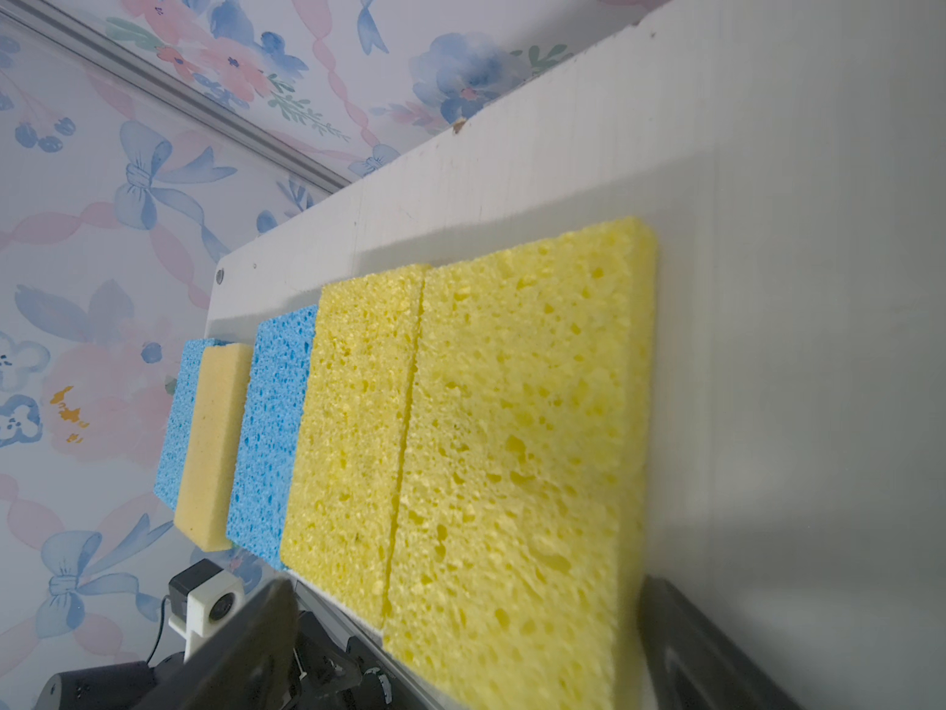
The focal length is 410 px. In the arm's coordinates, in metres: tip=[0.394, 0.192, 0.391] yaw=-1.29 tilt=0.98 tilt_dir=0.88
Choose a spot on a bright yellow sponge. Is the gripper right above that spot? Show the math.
Bright yellow sponge: pixel (345, 485)
Spot straight below the gripper: (509, 593)
Error right in the picture: about -0.079 m
Error up in the picture: about 0.026 m
Picture right, in the arm's axes = (cos(yaw), sin(yaw)) = (cos(-1.29), sin(-1.29)) = (0.277, -0.961)
Picture up, in the arm's axes = (-sin(yaw), cos(yaw)) = (0.961, 0.277)
Move = error right * picture right + error up * picture up = -0.079 * (0.277, -0.961) + 0.026 * (0.961, 0.277) = (0.003, 0.083) m
New position = tip + move = (0.394, 0.192) + (0.003, 0.083) = (0.397, 0.275) m
Length of the move = sqrt(0.003^2 + 0.083^2) = 0.083 m
Lined up (within 0.02 m)? 0.083 >= 0.02, so no
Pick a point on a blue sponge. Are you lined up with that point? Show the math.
Blue sponge: pixel (280, 371)
Spot straight below the gripper: (509, 593)
Error right in the picture: about -0.151 m
Error up in the picture: about 0.083 m
Picture right, in the arm's axes = (cos(yaw), sin(yaw)) = (cos(-1.29), sin(-1.29)) = (0.277, -0.961)
Picture up, in the arm's axes = (-sin(yaw), cos(yaw)) = (0.961, 0.277)
Move = error right * picture right + error up * picture up = -0.151 * (0.277, -0.961) + 0.083 * (0.961, 0.277) = (0.038, 0.168) m
New position = tip + move = (0.394, 0.192) + (0.038, 0.168) = (0.432, 0.360) m
Length of the move = sqrt(0.038^2 + 0.168^2) = 0.172 m
Lined up (within 0.02 m)? 0.172 >= 0.02, so no
